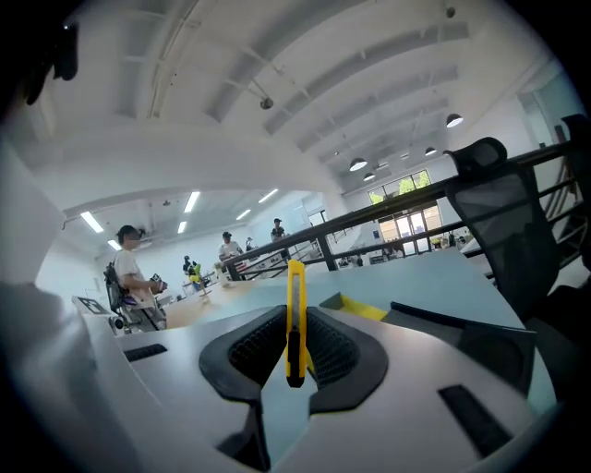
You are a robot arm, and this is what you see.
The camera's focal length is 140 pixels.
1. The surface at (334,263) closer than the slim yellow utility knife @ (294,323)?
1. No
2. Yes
1
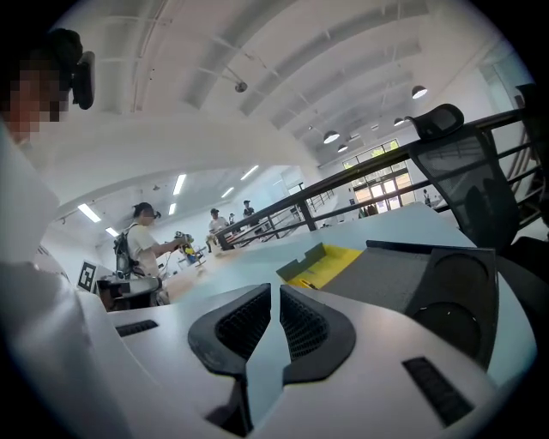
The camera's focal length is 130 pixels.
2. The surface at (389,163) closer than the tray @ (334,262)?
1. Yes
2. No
2
